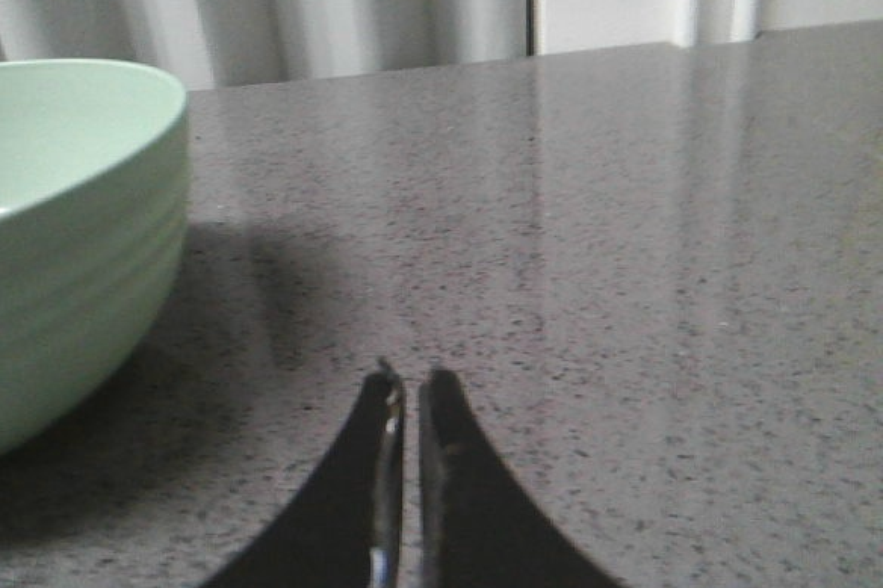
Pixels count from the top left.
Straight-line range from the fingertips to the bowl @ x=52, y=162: 10 inches.
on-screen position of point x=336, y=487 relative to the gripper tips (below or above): Below.
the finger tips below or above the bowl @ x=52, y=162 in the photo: Below.
